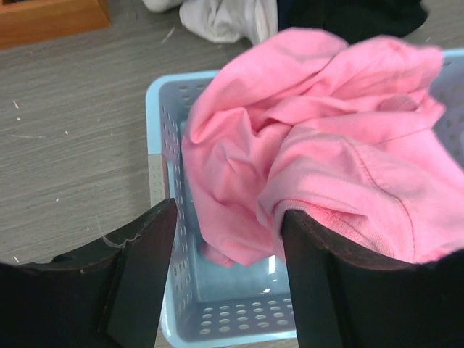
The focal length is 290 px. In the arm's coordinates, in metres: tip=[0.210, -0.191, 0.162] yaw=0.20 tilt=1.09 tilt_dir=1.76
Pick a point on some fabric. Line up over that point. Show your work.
Fabric: at (329, 121)
Going straight down, the gripper lands at: (225, 217)
Error right in the image ~ 0.076 m
Error up in the image ~ 0.070 m
Image right, in the arm's axes = (cos(yaw), sin(yaw)) = (cos(0.20), sin(0.20)) = (0.980, 0.199)
Image up, in the arm's axes = (-sin(yaw), cos(yaw)) = (-0.199, 0.980)
Move = error right * image right + error up * image up = 0.076 * (0.980, 0.199) + 0.070 * (-0.199, 0.980) = (0.061, 0.084) m
Goal = tip + move = (0.210, -0.191) + (0.061, 0.084) = (0.271, -0.107) m
Distance to move = sqrt(0.061**2 + 0.084**2) = 0.104 m
Lined up before moving (within 0.02 m)? 0.104 >= 0.02, so no
